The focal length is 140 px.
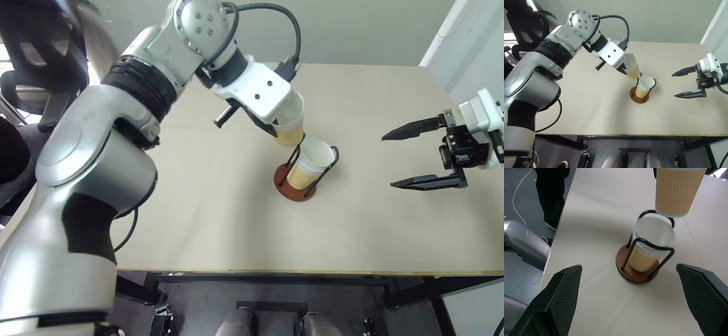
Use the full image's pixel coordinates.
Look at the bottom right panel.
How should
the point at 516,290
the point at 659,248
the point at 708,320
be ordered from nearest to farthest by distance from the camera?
the point at 708,320 < the point at 659,248 < the point at 516,290

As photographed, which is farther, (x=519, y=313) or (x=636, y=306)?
(x=519, y=313)

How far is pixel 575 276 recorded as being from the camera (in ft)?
0.292

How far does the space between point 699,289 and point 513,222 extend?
19.53 inches

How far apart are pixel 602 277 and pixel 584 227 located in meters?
0.147

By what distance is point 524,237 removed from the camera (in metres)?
0.420

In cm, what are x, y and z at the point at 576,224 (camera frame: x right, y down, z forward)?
(-10.3, -7.2, 36.5)

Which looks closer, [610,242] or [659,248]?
[659,248]

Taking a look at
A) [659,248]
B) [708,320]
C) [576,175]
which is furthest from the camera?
[576,175]

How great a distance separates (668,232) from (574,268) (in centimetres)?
20.3

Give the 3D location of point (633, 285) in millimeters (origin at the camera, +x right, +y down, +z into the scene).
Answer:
(42, 73, 303)

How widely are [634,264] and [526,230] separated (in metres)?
0.371

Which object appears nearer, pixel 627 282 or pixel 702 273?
pixel 702 273

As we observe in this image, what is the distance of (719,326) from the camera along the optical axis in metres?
0.062

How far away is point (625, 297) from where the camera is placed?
286 millimetres

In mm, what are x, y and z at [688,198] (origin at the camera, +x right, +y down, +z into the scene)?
(107, -77, 200)

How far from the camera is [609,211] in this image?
0.414 m

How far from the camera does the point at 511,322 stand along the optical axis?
34.1 centimetres

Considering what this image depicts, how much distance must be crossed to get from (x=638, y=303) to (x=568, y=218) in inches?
10.77

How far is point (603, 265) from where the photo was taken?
318 millimetres

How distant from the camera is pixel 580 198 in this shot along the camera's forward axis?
421 millimetres

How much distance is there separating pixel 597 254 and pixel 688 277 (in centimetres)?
25.7

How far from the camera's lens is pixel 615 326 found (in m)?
0.252
